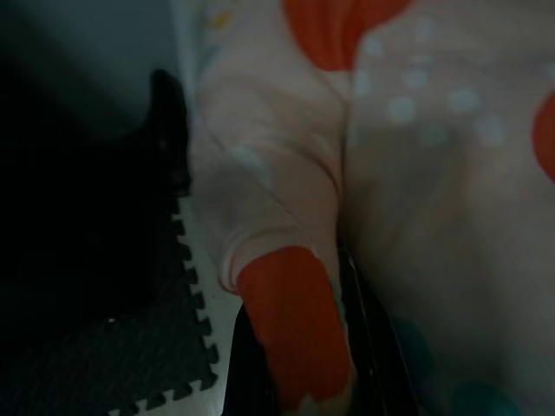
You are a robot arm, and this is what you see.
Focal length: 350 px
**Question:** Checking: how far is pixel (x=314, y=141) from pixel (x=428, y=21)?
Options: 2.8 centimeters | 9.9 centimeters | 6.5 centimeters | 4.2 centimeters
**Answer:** 4.2 centimeters

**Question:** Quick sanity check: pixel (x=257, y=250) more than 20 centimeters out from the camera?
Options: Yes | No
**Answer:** No

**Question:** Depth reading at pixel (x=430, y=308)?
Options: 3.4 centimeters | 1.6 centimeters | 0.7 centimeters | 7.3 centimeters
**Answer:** 7.3 centimeters

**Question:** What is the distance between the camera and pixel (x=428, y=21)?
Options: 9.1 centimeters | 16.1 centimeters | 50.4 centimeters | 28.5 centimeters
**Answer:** 9.1 centimeters

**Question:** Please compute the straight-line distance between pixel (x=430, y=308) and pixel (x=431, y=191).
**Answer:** 2.5 centimeters

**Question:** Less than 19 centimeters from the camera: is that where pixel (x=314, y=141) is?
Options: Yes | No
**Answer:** Yes

